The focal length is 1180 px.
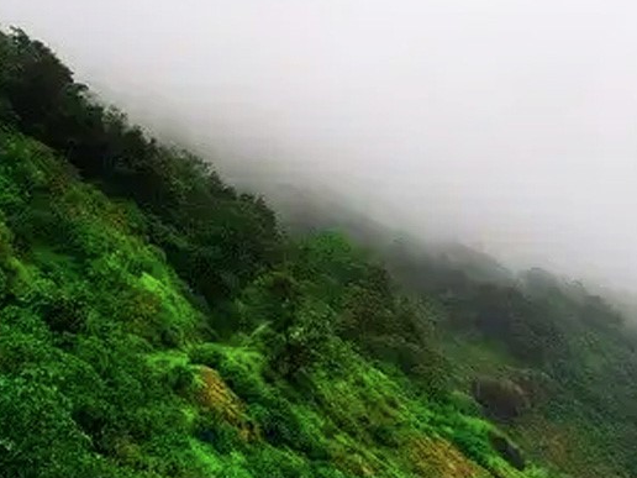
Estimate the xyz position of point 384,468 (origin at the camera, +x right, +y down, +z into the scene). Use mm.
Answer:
(1855, 6490, 33567)

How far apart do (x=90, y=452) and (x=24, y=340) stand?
6.80m

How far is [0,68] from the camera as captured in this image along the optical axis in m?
54.8

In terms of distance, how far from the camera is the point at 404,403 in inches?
1748

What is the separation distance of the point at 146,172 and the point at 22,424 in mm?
45728

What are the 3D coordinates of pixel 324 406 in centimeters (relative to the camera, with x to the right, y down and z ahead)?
(16, 506, 3570)

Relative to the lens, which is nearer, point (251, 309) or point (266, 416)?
point (266, 416)

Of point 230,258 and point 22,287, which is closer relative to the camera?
point 22,287

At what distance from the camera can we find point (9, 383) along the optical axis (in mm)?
12816

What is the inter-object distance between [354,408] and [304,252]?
82.6ft

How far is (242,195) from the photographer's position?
7213 cm

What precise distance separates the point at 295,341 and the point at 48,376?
17557 mm

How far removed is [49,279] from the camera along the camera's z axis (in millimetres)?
37712

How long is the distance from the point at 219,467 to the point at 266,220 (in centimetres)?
4026

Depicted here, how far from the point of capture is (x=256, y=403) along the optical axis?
31.3 metres

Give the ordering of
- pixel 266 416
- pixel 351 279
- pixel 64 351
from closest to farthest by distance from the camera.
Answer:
pixel 64 351 < pixel 266 416 < pixel 351 279

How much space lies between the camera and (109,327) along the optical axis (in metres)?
29.7

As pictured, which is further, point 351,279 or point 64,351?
point 351,279

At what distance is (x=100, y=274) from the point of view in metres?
38.9

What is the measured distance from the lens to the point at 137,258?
44.5 m

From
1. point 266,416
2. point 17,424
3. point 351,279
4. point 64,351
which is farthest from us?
point 351,279

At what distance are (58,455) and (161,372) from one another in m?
15.1

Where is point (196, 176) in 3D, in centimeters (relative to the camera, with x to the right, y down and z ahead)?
(-696, -359, 6742)
